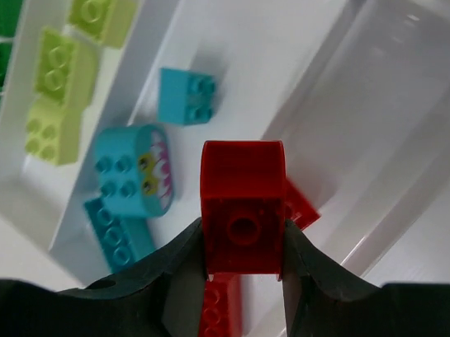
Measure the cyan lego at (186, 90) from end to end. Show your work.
Physical size ≈ 3.0 cm
Opposite edges: (183, 125), (189, 71)
Size in the image = √((189 − 183)² + (125 − 71)²) = 54 px
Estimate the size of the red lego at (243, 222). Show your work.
Physical size ≈ 5.3 cm
Opposite edges: (243, 142), (243, 273)
Size in the image = 273 − 142 = 131 px
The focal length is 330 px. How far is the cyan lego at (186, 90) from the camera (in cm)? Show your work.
Depth = focal length × physical size / size in the image = 330 × 3.0 / 54 = 18.3 cm
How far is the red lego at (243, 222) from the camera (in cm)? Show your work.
Depth = focal length × physical size / size in the image = 330 × 5.3 / 131 = 13.4 cm
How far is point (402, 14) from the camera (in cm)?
16.9
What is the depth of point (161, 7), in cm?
20.2
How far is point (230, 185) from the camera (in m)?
0.123
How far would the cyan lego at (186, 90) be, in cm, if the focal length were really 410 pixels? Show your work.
Depth = focal length × physical size / size in the image = 410 × 3.0 / 54 = 22.8 cm
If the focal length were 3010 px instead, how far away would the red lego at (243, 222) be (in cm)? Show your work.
Depth = focal length × physical size / size in the image = 3010 × 5.3 / 131 = 121.8 cm
